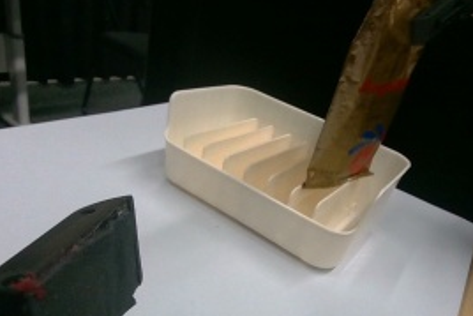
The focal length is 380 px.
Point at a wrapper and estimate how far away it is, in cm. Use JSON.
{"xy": [385, 55], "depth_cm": 29.5}
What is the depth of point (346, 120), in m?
0.316
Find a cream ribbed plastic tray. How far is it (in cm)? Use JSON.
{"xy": [242, 136], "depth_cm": 41.3}
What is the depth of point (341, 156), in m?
0.334
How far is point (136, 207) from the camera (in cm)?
36.1
